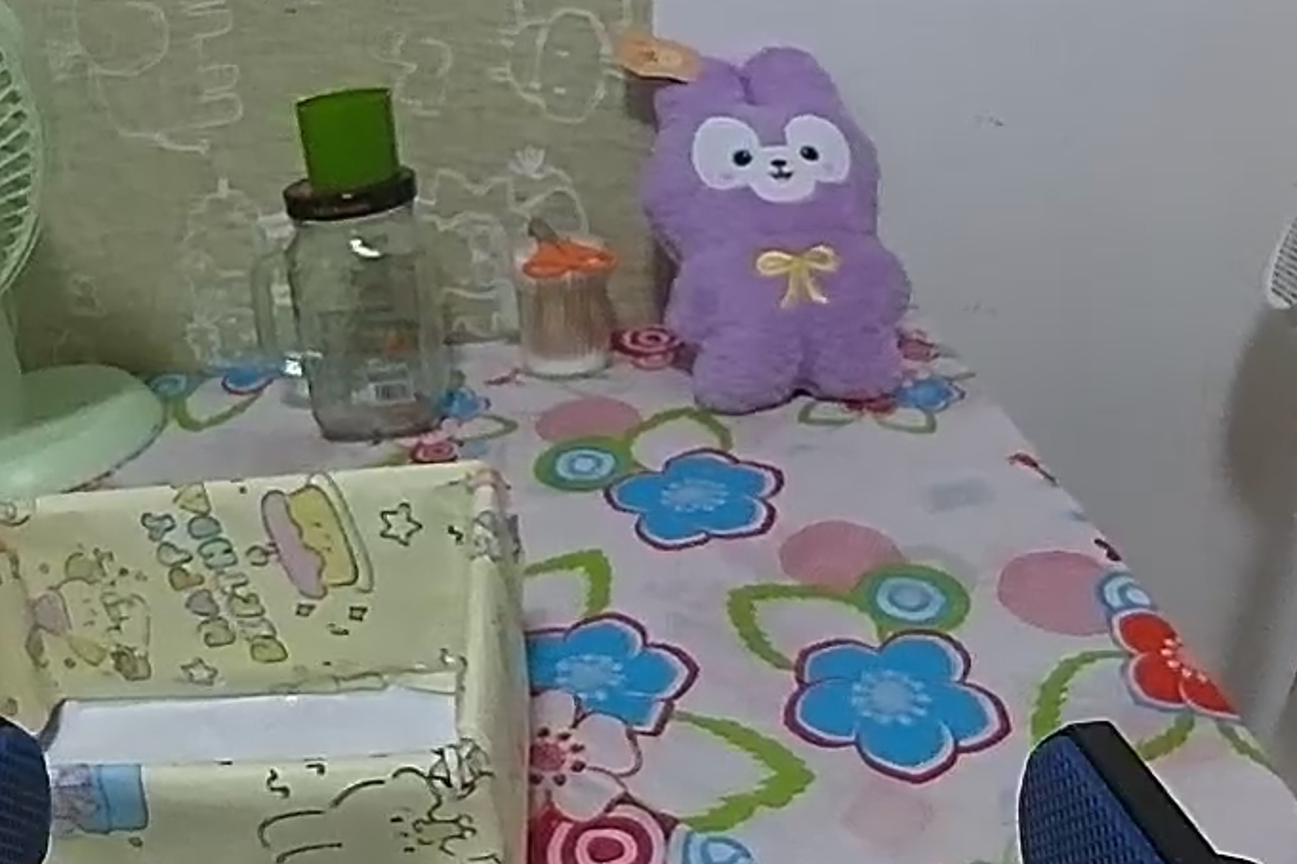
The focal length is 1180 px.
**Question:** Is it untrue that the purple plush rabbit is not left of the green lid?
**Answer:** No

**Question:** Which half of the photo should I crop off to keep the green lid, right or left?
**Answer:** Right

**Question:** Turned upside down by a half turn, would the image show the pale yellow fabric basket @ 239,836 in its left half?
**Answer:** No

